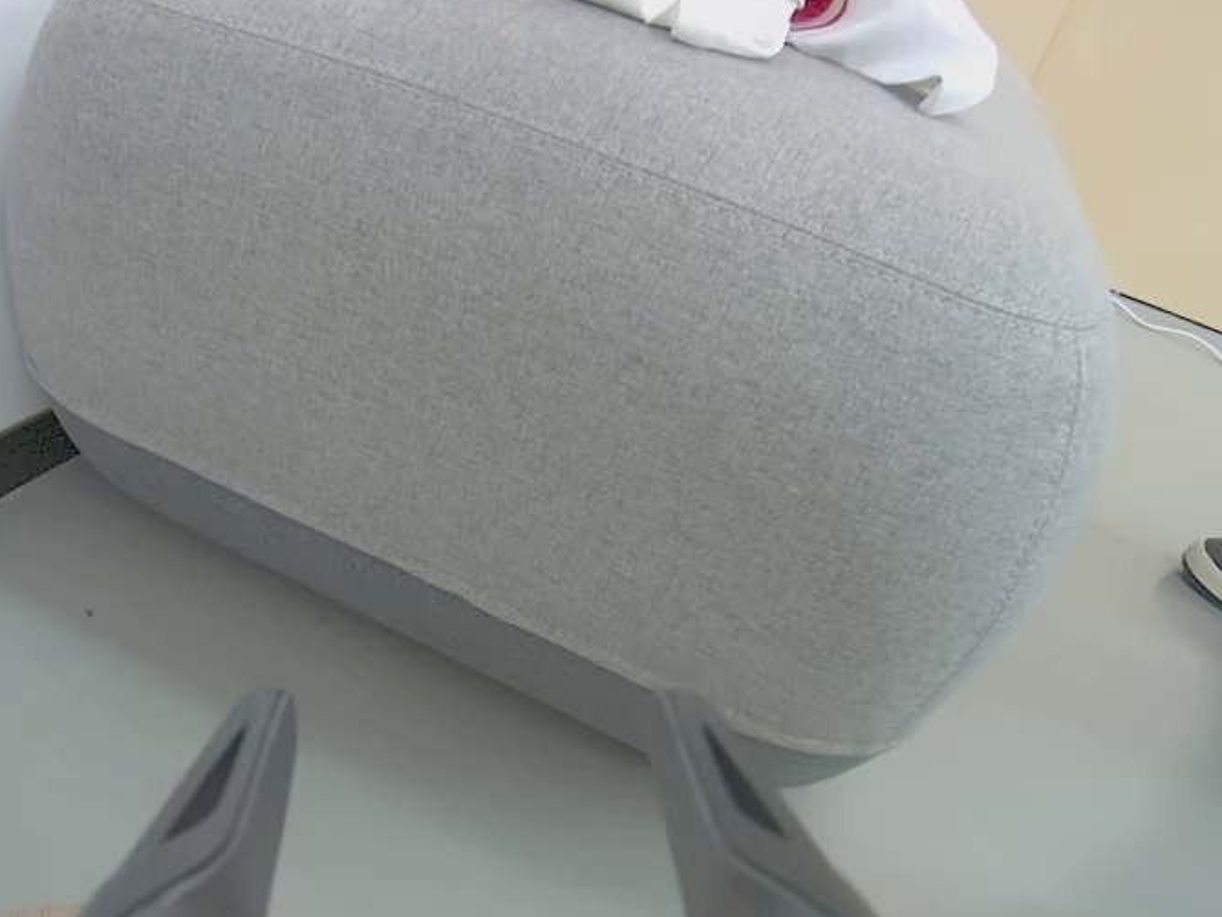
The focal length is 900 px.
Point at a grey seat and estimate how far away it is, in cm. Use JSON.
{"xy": [564, 343], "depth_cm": 37.5}
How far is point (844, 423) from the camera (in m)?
0.348
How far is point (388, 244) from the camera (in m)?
0.387
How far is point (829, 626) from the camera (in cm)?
39.2
